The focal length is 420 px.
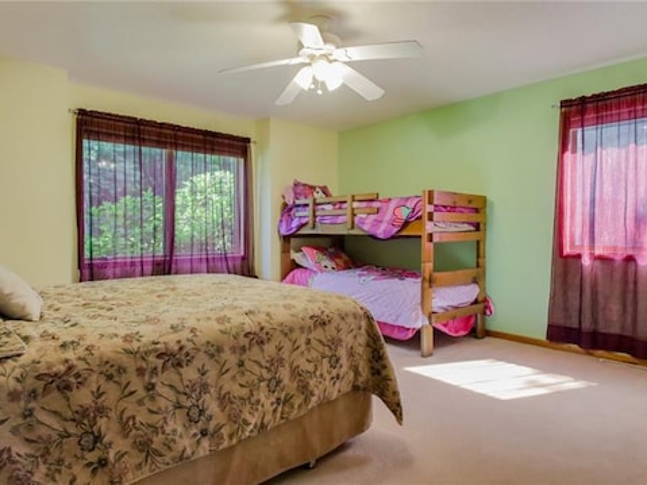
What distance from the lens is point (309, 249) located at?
15.2 ft

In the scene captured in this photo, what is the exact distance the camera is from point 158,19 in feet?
7.89

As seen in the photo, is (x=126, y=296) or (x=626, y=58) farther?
(x=626, y=58)

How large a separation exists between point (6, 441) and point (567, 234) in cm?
374

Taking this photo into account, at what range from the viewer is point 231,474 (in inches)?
57.2

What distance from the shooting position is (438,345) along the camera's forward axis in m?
3.73

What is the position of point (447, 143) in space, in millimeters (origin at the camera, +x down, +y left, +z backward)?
(-978, -1219, -4318)

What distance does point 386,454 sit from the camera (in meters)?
1.89

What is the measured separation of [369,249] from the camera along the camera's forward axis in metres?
5.05

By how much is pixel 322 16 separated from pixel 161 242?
2.47m

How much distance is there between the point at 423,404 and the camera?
2.45 meters

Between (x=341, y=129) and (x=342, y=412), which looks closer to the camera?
(x=342, y=412)

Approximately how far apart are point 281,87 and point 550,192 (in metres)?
2.41

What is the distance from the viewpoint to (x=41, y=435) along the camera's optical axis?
1013mm

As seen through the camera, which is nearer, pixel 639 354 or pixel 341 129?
pixel 639 354

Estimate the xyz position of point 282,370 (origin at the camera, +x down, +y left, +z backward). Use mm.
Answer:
(483, 156, -1591)

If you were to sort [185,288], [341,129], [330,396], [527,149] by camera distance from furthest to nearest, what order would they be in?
[341,129]
[527,149]
[185,288]
[330,396]

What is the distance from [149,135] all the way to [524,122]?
334cm

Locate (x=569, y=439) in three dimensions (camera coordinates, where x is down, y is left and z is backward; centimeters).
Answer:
(92, -114, -208)

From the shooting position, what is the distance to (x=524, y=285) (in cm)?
382

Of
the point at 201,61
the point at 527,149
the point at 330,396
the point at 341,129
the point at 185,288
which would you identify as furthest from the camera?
the point at 341,129

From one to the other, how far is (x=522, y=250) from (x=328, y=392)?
275 centimetres

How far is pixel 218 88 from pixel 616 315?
3601 mm
